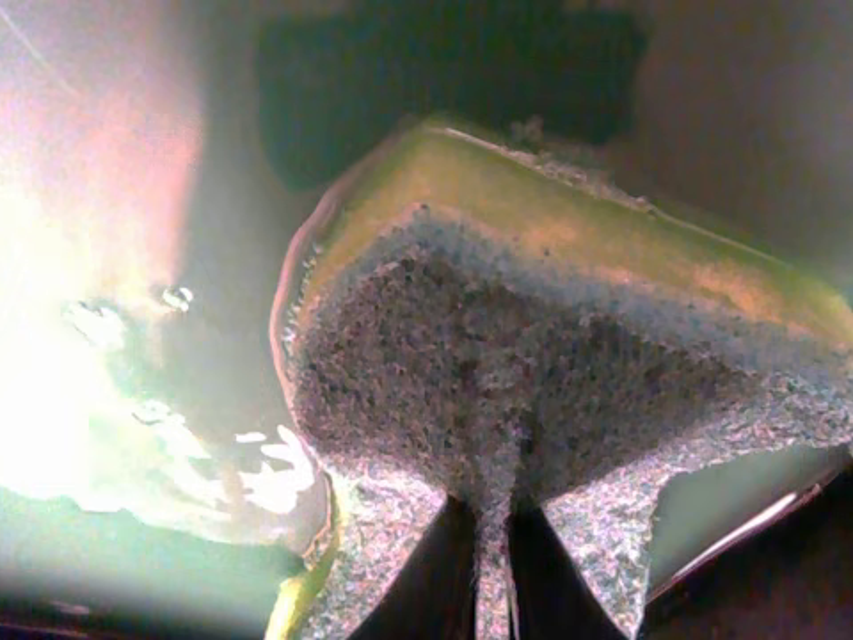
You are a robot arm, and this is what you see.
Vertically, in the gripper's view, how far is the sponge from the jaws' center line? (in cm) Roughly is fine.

Go 4 centimetres up.

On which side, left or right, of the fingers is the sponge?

Looks like right.

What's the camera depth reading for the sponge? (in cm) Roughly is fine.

That's 7 centimetres.

